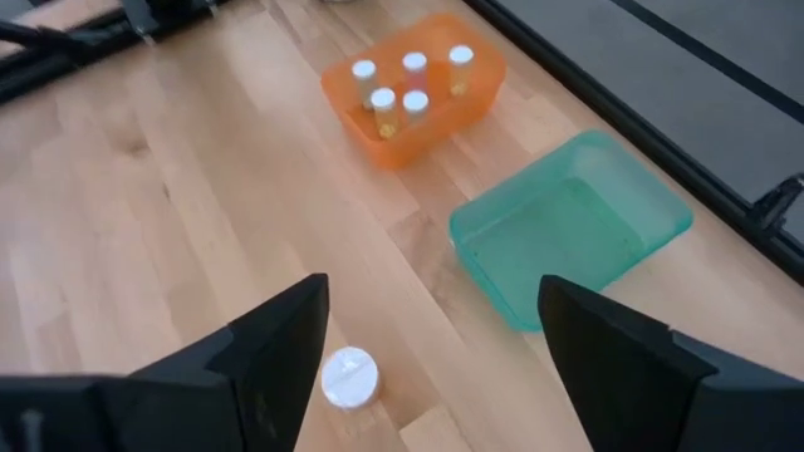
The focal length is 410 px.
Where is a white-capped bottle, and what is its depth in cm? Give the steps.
Position in the image: (364, 68)
Opposite edges: (363, 60), (366, 108)
Size in the image = sqrt((366 - 363)^2 + (108 - 60)^2) = 48 px
True size: about 5.6 cm
Depth = focal length * true size / size in the image = 410 * 5.6 / 48 = 47.8 cm
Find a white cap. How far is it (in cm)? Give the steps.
Position in the image: (349, 374)
Opposite edges: (350, 347), (350, 408)
Size in the image = 408 - 347 = 61 px
True size: about 4.6 cm
Depth = focal length * true size / size in the image = 410 * 4.6 / 61 = 30.9 cm
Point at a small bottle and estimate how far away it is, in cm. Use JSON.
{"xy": [461, 55], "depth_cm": 46.9}
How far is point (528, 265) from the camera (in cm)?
41.6
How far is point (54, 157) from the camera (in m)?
0.54
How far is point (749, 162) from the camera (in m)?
1.39
